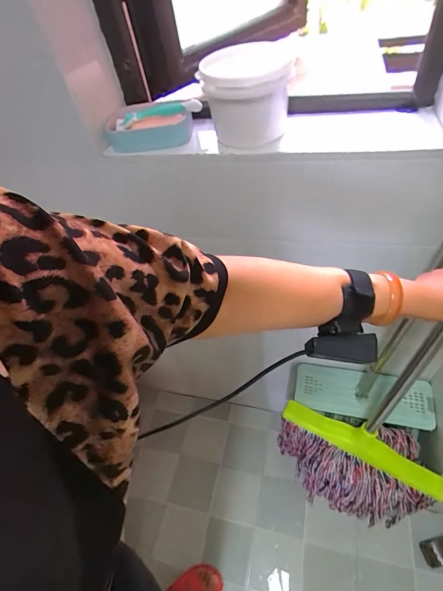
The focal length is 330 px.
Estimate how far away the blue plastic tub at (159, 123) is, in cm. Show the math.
Endpoints: (106, 132), (193, 122)
Physical size ≈ 14.2 cm
Size in the image = √((193 − 106)² + (132 − 122)²) = 88 px
Distance from the camera = focal length × physical size ÷ size in the image = 330 × 14.2 ÷ 88 = 53.2 cm
